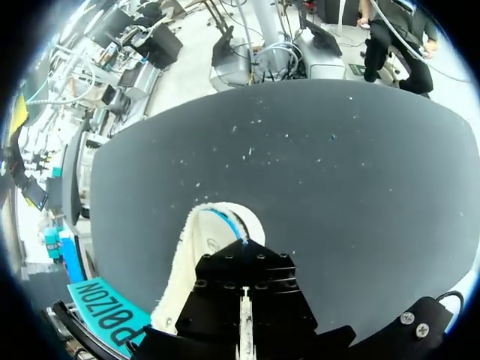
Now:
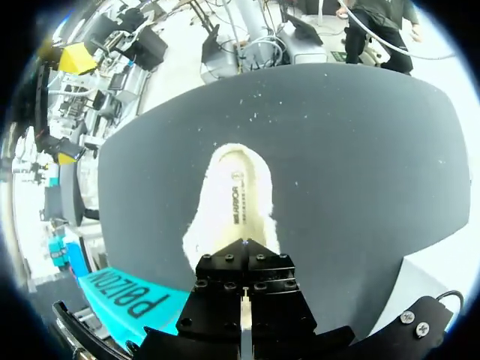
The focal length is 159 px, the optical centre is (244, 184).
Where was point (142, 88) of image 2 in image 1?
[153, 86]
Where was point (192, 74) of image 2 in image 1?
[203, 76]
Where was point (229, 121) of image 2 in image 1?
[219, 158]
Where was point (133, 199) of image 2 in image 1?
[117, 224]
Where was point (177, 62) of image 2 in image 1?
[189, 63]
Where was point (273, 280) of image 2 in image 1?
on the gripper
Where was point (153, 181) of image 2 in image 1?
[135, 212]
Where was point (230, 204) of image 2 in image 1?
hidden
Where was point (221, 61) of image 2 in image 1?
[232, 66]
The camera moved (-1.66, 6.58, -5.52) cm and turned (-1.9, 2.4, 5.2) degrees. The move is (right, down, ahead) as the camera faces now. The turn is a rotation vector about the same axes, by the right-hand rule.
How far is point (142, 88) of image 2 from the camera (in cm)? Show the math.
Same point in image 1: (153, 86)
Lens distortion: too large to triangulate
Depth by eye ≈ 130.2 cm
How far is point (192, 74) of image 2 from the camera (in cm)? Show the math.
Same point in image 1: (203, 76)
Lens distortion: too large to triangulate
Depth by eye ≈ 117.1 cm
